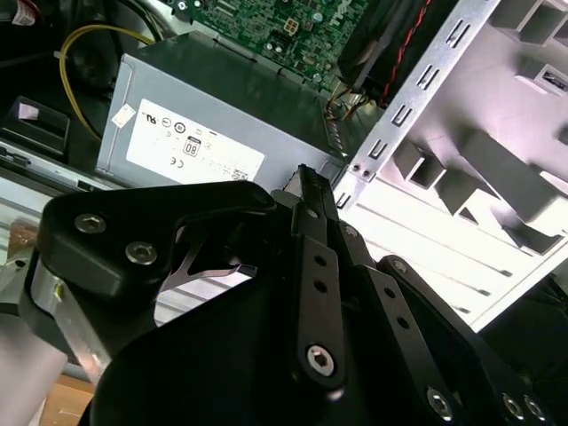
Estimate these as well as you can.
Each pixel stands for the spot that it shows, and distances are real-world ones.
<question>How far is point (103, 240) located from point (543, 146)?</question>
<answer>Looks like 42.5 cm.</answer>
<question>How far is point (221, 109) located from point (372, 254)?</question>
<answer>Looks like 31.1 cm.</answer>
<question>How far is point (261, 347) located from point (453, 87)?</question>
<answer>Looks like 34.3 cm.</answer>
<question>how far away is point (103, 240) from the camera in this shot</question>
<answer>7.4 cm from the camera.</answer>
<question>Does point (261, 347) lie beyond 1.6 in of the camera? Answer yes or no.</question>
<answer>yes</answer>
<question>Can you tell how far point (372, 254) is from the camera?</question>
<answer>The camera is 45.0 cm from point (372, 254).</answer>
